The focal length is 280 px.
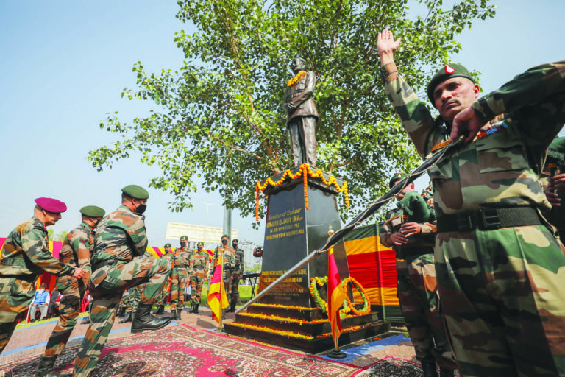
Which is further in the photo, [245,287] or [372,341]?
[245,287]

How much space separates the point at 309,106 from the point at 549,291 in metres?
5.61

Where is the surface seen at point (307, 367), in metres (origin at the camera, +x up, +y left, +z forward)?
(-2.06, -0.29, 3.16)

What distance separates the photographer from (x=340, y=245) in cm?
509

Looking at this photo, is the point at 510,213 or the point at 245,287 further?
the point at 245,287

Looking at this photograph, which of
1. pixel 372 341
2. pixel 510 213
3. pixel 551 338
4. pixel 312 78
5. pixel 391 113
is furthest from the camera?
pixel 391 113

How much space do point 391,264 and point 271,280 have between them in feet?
9.78

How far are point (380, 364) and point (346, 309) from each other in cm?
151

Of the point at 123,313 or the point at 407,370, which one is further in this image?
the point at 123,313

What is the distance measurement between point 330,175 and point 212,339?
373 centimetres

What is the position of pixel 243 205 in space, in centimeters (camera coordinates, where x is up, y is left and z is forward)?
(-70, 167, 1172)

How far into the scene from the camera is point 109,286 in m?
2.64

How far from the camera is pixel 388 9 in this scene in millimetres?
9477

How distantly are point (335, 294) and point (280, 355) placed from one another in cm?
108

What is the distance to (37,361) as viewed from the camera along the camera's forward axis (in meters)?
3.83

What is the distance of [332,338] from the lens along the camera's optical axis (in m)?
3.95

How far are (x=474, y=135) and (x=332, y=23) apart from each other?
33.9ft

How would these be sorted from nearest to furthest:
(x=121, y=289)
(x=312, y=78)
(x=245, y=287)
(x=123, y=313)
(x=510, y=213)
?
(x=510, y=213) → (x=121, y=289) → (x=312, y=78) → (x=123, y=313) → (x=245, y=287)

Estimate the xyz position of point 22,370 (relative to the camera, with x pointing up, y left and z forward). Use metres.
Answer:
(-2.29, 3.28, 3.47)

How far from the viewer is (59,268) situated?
3152 mm

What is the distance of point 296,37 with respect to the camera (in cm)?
1007

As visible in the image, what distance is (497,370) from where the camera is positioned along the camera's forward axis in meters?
1.10

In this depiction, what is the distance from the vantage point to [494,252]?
3.68 ft
